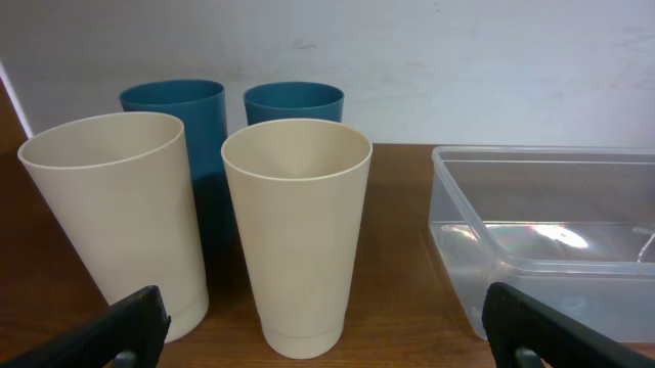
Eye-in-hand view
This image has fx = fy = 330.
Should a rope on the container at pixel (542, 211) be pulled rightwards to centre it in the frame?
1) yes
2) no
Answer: 2)
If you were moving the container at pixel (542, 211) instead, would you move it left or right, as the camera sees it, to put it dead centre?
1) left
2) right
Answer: 1)
